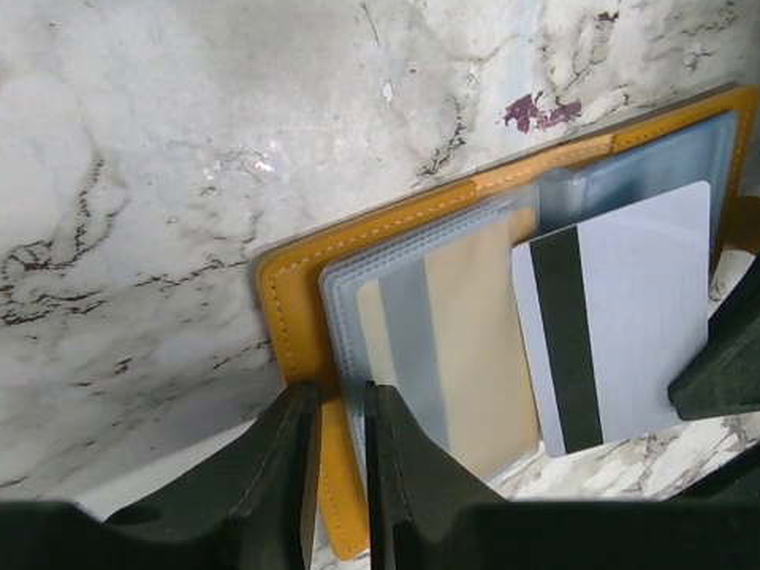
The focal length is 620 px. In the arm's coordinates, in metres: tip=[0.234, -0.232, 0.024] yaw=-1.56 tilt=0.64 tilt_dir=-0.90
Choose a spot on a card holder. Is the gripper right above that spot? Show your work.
Card holder: at (290, 314)
Going straight down, the gripper lands at: (340, 395)
Gap right in the image ≈ -0.009 m
Gap up in the image ≈ 0.022 m
Image right, in the arm's axes = (cos(yaw), sin(yaw)) = (cos(-1.56), sin(-1.56)) = (0.011, -1.000)
Image up, in the arm's axes = (-sin(yaw), cos(yaw)) = (1.000, 0.011)
Move = gap right × image right + gap up × image up = -0.009 × (0.011, -1.000) + 0.022 × (1.000, 0.011) = (0.022, 0.009) m
Goal = tip + move = (0.234, -0.232) + (0.022, 0.009) = (0.256, -0.223) m
Length of the move = √(0.022² + 0.009²) = 0.024 m
Lined up (within 0.02 m)? 0.024 ≥ 0.02, so no
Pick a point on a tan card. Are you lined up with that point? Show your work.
Tan card: at (477, 344)
Going straight down, the gripper lands at: (340, 395)
Gap right in the image ≈ 0.042 m
Gap up in the image ≈ 0.002 m
Image right, in the arm's axes = (cos(yaw), sin(yaw)) = (cos(-1.56), sin(-1.56)) = (0.011, -1.000)
Image up, in the arm's axes = (-sin(yaw), cos(yaw)) = (1.000, 0.011)
Move = gap right × image right + gap up × image up = 0.042 × (0.011, -1.000) + 0.002 × (1.000, 0.011) = (0.002, -0.042) m
Goal = tip + move = (0.234, -0.232) + (0.002, -0.042) = (0.236, -0.274) m
Length of the move = √(0.002² + (-0.042)²) = 0.042 m
Lined up (within 0.02 m)? 0.042 ≥ 0.02, so no
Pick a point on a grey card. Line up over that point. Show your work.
Grey card: at (635, 296)
Going straight down, the gripper lands at: (340, 395)
Gap right in the image ≈ 0.089 m
Gap up in the image ≈ 0.009 m
Image right, in the arm's axes = (cos(yaw), sin(yaw)) = (cos(-1.56), sin(-1.56)) = (0.011, -1.000)
Image up, in the arm's axes = (-sin(yaw), cos(yaw)) = (1.000, 0.011)
Move = gap right × image right + gap up × image up = 0.089 × (0.011, -1.000) + 0.009 × (1.000, 0.011) = (0.010, -0.089) m
Goal = tip + move = (0.234, -0.232) + (0.010, -0.089) = (0.244, -0.321) m
Length of the move = √(0.010² + (-0.089)²) = 0.090 m
Lined up before moving (within 0.02 m)? 0.090 ≥ 0.02, so no
